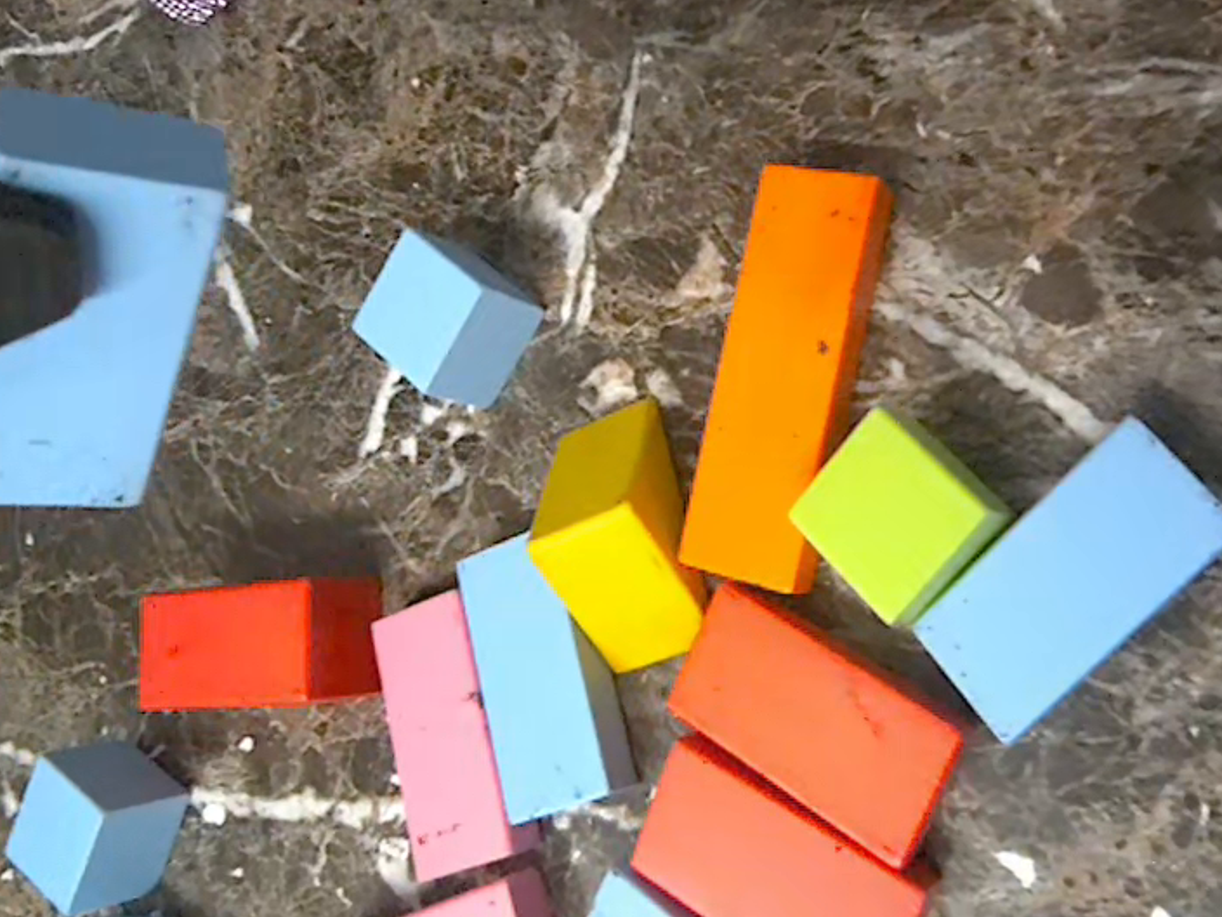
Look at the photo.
From this photo, how wide is the blue cube located at <443, 316>, in m? Return JSON.
Answer:
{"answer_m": 0.04}
